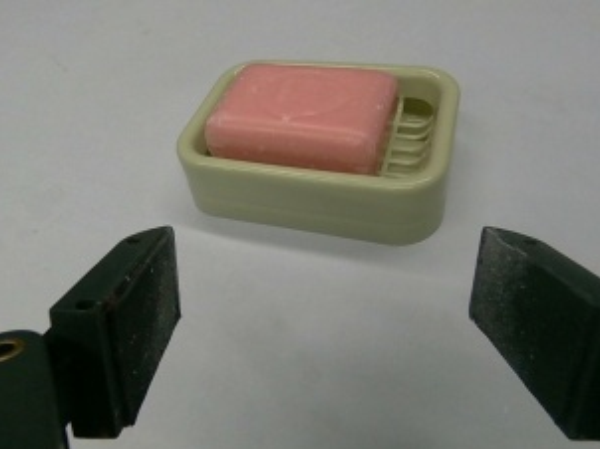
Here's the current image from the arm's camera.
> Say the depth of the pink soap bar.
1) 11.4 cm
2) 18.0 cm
2) 18.0 cm
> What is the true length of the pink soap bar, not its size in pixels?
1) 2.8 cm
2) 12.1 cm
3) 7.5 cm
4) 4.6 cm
3) 7.5 cm
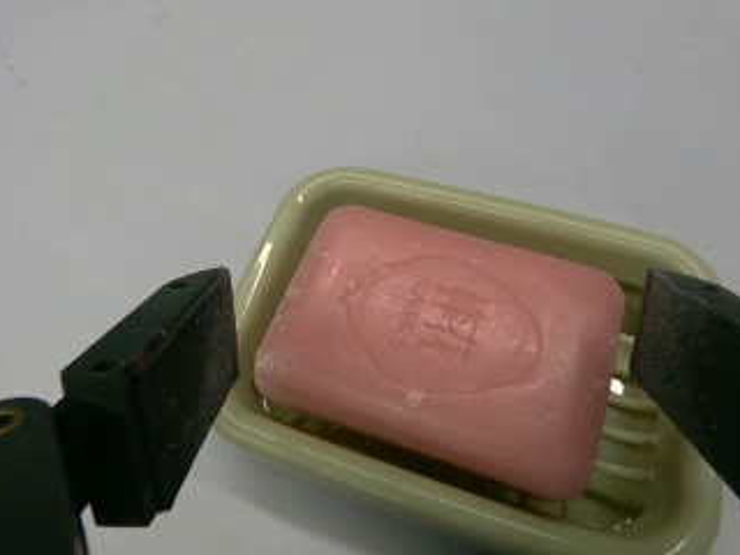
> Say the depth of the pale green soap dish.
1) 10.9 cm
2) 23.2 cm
1) 10.9 cm
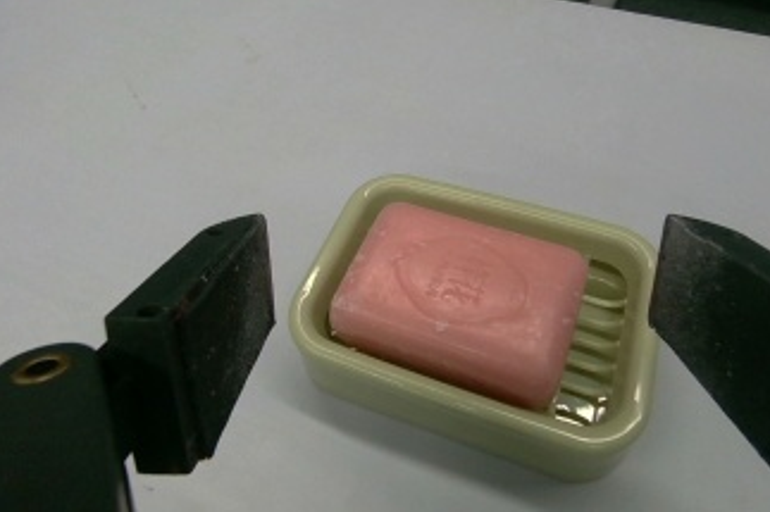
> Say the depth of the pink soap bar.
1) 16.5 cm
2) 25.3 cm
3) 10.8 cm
1) 16.5 cm
